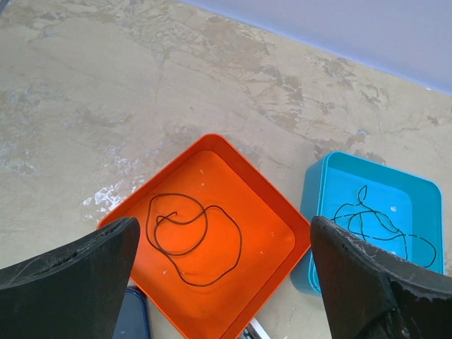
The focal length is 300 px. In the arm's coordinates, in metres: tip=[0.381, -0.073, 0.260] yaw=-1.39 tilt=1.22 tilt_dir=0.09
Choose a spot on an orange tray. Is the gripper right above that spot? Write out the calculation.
Orange tray: at (210, 312)
Spot straight below the gripper: (182, 263)
Error right in the image ~ 0.037 m
Error up in the image ~ -0.055 m
Image right, in the arm's axes = (cos(yaw), sin(yaw)) = (cos(-1.39), sin(-1.39)) = (0.180, -0.984)
Image up, in the arm's axes = (-sin(yaw), cos(yaw)) = (0.984, 0.180)
Move = error right * image right + error up * image up = 0.037 * (0.180, -0.984) + (-0.055) * (0.984, 0.180) = (-0.047, -0.046) m
Target = tip + move = (0.381, -0.073) + (-0.047, -0.046) = (0.334, -0.119) m
Distance to move = sqrt((-0.047)**2 + (-0.046)**2) = 0.066 m
Lined up (within 0.02 m)? 0.066 >= 0.02, so no
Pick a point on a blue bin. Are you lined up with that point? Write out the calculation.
Blue bin: at (403, 195)
Spot straight below the gripper: (182, 263)
Error right in the image ~ 0.335 m
Error up in the image ~ 0.109 m
Image right, in the arm's axes = (cos(yaw), sin(yaw)) = (cos(-1.39), sin(-1.39)) = (0.180, -0.984)
Image up, in the arm's axes = (-sin(yaw), cos(yaw)) = (0.984, 0.180)
Move = error right * image right + error up * image up = 0.335 * (0.180, -0.984) + 0.109 * (0.984, 0.180) = (0.168, -0.310) m
Target = tip + move = (0.381, -0.073) + (0.168, -0.310) = (0.549, -0.383) m
Distance to move = sqrt(0.168**2 + (-0.310)**2) = 0.353 m
Lined up (within 0.02 m)? 0.353 >= 0.02, so no
